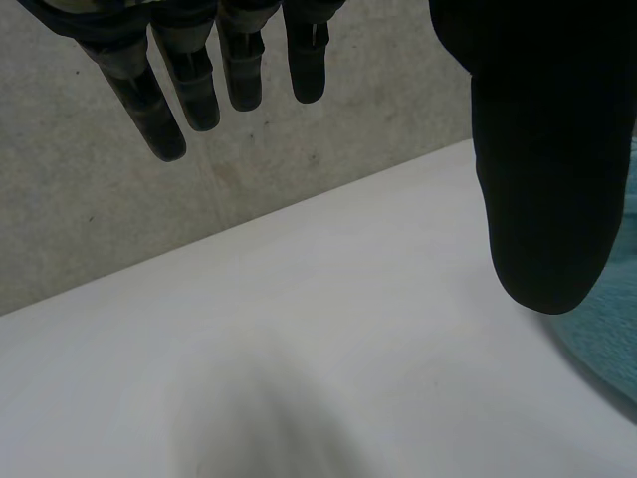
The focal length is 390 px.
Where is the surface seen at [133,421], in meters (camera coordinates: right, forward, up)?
(-0.172, 0.359, -0.166)

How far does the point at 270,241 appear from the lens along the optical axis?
662 millimetres

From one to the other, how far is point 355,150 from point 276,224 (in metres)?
0.26

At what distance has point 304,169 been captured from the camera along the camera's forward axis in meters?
0.80

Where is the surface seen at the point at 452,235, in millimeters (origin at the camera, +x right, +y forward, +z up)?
(186, 546, 10)

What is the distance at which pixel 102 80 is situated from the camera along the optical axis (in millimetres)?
610

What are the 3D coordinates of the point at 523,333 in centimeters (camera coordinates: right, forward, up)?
(18.9, 36.0, -8.4)

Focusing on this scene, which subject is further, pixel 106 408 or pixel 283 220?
pixel 283 220

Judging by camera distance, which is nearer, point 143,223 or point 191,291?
point 191,291

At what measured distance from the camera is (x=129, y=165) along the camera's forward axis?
25.86 inches

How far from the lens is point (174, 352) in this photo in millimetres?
443

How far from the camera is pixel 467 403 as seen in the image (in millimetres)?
308

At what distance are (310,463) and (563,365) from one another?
0.724 feet

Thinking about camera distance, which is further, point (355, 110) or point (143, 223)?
point (355, 110)

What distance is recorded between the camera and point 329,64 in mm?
768

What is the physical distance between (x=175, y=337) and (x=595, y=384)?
1.384 feet

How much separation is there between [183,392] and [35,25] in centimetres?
56.6

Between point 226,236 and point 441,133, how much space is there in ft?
1.86

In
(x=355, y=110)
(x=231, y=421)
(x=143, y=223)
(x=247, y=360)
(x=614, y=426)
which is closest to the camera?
(x=614, y=426)

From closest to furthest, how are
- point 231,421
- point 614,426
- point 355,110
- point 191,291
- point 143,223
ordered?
point 614,426 < point 231,421 < point 191,291 < point 143,223 < point 355,110

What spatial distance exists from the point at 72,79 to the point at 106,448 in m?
0.54

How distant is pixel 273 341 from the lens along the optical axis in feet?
1.41

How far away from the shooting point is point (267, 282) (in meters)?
0.55
